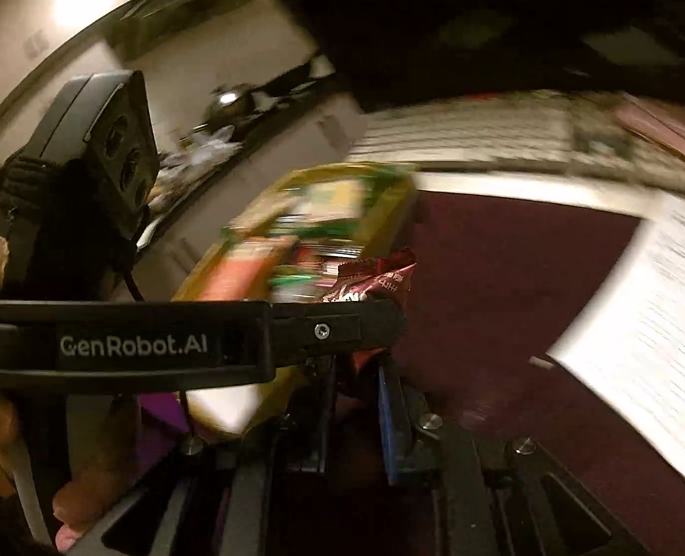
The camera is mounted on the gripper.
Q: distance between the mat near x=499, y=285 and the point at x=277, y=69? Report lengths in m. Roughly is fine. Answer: Best guess: 1.71 m.
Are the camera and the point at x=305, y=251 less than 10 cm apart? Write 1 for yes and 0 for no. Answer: 0
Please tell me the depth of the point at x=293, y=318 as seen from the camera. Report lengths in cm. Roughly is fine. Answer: Close to 8 cm.
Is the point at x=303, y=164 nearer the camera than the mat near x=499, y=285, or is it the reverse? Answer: The closer one is the mat near x=499, y=285.
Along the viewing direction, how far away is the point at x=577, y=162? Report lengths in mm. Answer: 187 mm.
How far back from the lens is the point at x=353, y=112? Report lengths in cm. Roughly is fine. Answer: I'd say 118 cm.
